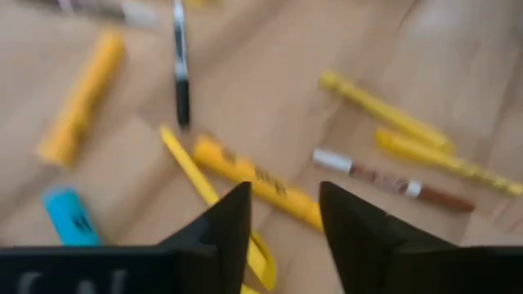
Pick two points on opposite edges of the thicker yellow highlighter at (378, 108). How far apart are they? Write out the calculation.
True span ≈ 13.5 cm
Endpoints: (321, 76), (453, 150)
Apparent span = √((453 − 321)² + (150 − 76)²) = 151 px
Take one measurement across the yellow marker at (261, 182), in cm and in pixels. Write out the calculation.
True span ≈ 1.7 cm
Endpoints: (256, 192), (267, 172)
Apparent span = √((267 − 256)² + (192 − 172)²) = 23 px
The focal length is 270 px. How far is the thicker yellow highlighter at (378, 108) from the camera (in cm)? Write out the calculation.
Depth = focal length × true span ÷ apparent span = 270 × 13.5 ÷ 151 = 24.1 cm
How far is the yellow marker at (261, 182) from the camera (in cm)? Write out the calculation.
Depth = focal length × true span ÷ apparent span = 270 × 1.7 ÷ 23 = 20.0 cm
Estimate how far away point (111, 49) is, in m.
0.217
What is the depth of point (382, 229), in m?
0.066
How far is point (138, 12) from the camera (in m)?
0.244
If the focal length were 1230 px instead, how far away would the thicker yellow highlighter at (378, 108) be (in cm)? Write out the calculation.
Depth = focal length × true span ÷ apparent span = 1230 × 13.5 ÷ 151 = 110.0 cm
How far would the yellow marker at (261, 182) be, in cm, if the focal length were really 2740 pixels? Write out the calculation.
Depth = focal length × true span ÷ apparent span = 2740 × 1.7 ÷ 23 = 202.5 cm
